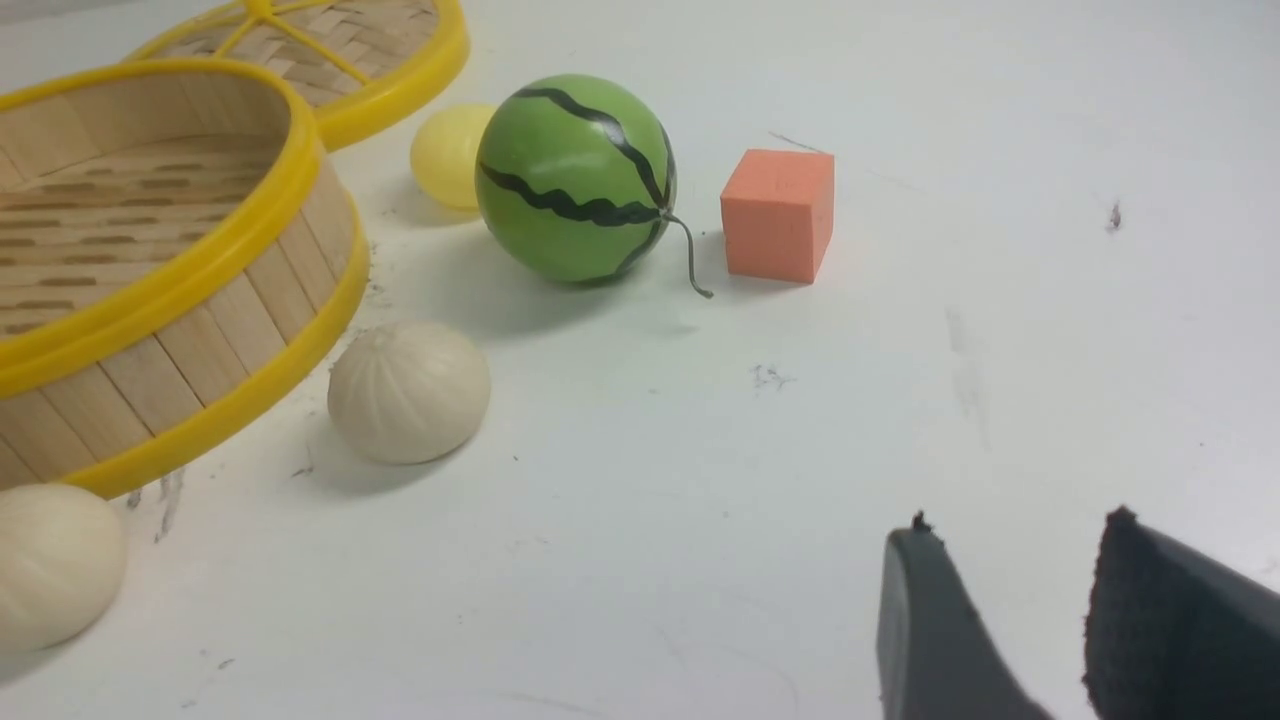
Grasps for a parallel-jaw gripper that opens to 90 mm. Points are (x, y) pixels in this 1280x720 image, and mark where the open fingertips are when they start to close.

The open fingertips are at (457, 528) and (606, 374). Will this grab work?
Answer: No

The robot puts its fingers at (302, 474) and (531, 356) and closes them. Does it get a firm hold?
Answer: Yes

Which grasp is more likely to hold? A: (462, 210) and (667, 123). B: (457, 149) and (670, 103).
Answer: A

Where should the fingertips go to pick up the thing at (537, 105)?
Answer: [[461, 205], [691, 151]]

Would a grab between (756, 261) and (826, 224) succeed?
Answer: No

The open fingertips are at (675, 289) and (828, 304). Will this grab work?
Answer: No

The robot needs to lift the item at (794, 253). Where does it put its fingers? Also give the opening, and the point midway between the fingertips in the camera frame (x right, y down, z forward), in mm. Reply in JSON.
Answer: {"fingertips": [[714, 226], [854, 246]], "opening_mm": 58, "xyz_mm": [48, -55, 357]}

